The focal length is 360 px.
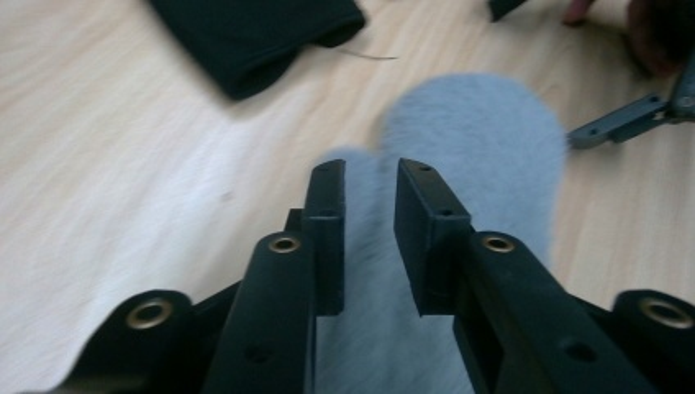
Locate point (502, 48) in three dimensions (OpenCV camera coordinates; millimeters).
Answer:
(96, -92, 220)

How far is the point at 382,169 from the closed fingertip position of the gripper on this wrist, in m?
0.04

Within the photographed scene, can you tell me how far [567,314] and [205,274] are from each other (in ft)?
0.41

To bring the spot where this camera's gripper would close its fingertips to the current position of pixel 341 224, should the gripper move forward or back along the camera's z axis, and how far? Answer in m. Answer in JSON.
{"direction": "back", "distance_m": 0.031}

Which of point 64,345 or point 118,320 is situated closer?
point 118,320

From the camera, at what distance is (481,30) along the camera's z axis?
8.77 inches

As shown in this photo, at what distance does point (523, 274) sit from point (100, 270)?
0.14 metres

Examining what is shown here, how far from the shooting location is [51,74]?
159mm

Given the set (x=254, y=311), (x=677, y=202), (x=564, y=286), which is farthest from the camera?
(x=677, y=202)

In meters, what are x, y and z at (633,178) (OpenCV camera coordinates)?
(0.162, -0.011, 0.200)

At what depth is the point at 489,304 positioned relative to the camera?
0.212 feet

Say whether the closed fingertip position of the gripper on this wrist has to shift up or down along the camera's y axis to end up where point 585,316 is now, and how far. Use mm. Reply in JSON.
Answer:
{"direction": "down", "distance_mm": 17}

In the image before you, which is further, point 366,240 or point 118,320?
point 366,240

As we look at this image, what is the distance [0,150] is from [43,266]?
54 millimetres

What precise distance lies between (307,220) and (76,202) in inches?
4.56

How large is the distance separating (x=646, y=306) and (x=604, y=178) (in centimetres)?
16.7

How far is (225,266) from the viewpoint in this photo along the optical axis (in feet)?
0.47

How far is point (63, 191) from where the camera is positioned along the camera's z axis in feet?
0.46

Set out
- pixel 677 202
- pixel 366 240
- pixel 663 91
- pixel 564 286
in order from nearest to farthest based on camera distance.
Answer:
pixel 366 240 < pixel 564 286 < pixel 677 202 < pixel 663 91

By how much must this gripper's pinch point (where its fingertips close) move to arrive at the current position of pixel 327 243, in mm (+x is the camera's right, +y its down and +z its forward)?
(-15, 9, -30)

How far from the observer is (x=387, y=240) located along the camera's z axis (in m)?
0.14

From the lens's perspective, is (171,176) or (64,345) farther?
(171,176)

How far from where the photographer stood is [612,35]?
0.804ft

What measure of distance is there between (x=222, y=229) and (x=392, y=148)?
0.08 metres

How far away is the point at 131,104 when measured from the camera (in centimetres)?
16.1

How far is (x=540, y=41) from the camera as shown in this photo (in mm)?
229

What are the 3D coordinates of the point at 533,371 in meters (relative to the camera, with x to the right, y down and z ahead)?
(0.025, 0.024, 0.048)
